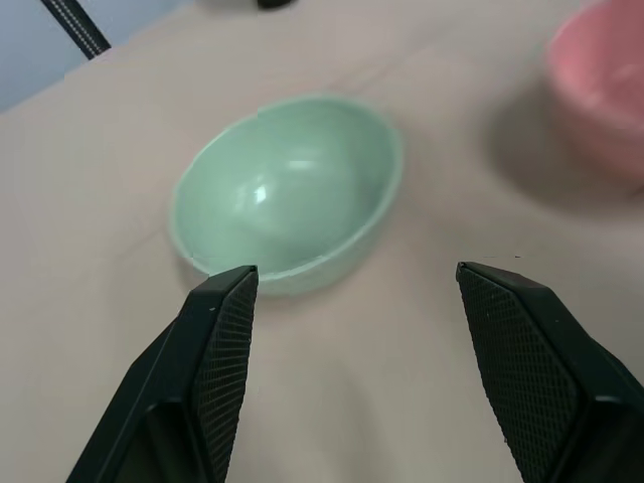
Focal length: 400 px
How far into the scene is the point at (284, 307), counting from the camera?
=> The point at (284, 307) appears at a camera distance of 237 mm.
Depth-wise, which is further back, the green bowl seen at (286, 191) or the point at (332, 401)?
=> Depth comparison of the green bowl seen at (286, 191) and the point at (332, 401): the farther is the green bowl seen at (286, 191).
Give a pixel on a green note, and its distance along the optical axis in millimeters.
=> This image doesn't seem to have a green note in it.
